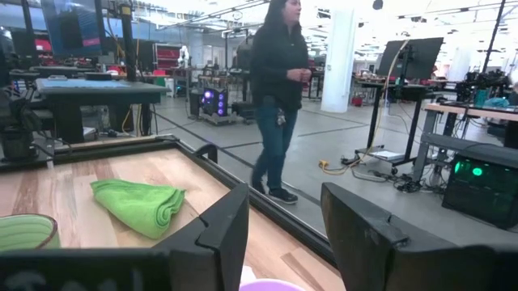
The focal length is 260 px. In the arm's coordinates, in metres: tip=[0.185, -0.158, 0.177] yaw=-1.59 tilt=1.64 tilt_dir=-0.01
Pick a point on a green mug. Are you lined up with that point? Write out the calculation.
Green mug: pixel (27, 229)
Where the gripper would land if lowered straight down: below the picture
Error right in the picture: about -0.221 m
Error up in the picture: about 0.115 m
Picture right, in the arm's axes = (cos(yaw), sin(yaw)) = (cos(-1.59), sin(-1.59)) = (-0.019, -1.000)
Picture up, in the arm's axes = (-sin(yaw), cos(yaw)) = (1.000, -0.019)
Move = error right * picture right + error up * picture up = -0.221 * (-0.019, -1.000) + 0.115 * (1.000, -0.019) = (0.119, 0.219) m
Target = tip + move = (0.185, -0.158) + (0.119, 0.219) = (0.304, 0.061) m
Distance to move = sqrt(0.119^2 + 0.219^2) = 0.249 m
Lined up (within 0.02 m)? 0.249 >= 0.02, so no
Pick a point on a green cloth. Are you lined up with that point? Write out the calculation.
Green cloth: pixel (142, 204)
Where the gripper would land if lowered straight down: below the picture
Error right in the picture: about -0.183 m
Error up in the picture: about 0.278 m
Picture right, in the arm's axes = (cos(yaw), sin(yaw)) = (cos(-1.59), sin(-1.59)) = (-0.019, -1.000)
Picture up, in the arm's axes = (-sin(yaw), cos(yaw)) = (1.000, -0.019)
Move = error right * picture right + error up * picture up = -0.183 * (-0.019, -1.000) + 0.278 * (1.000, -0.019) = (0.281, 0.178) m
Target = tip + move = (0.185, -0.158) + (0.281, 0.178) = (0.466, 0.020) m
Distance to move = sqrt(0.281^2 + 0.178^2) = 0.333 m
Lined up (within 0.02 m)? 0.333 >= 0.02, so no
